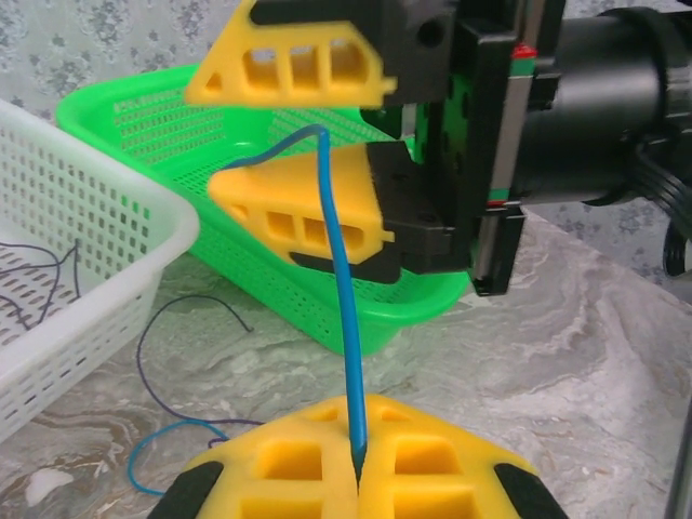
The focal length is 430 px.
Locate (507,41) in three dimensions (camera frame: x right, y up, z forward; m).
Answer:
(0.034, 0.048, 0.093)

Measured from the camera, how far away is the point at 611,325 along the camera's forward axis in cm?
44.1

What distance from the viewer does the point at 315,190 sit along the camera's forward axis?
139mm

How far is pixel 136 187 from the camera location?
0.925ft

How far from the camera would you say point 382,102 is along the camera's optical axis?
106mm

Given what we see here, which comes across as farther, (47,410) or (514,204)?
(47,410)

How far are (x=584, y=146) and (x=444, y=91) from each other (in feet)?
0.15

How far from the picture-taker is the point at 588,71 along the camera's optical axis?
11.2 centimetres

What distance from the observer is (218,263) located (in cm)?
35.3

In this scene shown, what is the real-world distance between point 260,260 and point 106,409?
0.14m

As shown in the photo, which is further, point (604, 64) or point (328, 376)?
point (328, 376)

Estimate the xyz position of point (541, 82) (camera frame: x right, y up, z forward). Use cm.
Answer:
(4.6, 4.3, 10.2)

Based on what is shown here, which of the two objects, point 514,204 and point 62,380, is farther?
point 62,380

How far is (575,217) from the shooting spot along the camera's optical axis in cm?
61.9

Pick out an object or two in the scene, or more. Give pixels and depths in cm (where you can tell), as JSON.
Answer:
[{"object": "blue cable", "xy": [344, 303]}, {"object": "thin purple cable", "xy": [140, 344]}, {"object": "green basket", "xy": [163, 107], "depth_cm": 44.5}]

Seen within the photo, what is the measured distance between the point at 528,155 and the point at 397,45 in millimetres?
48

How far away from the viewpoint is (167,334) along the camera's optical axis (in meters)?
0.32

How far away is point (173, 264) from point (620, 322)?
456mm
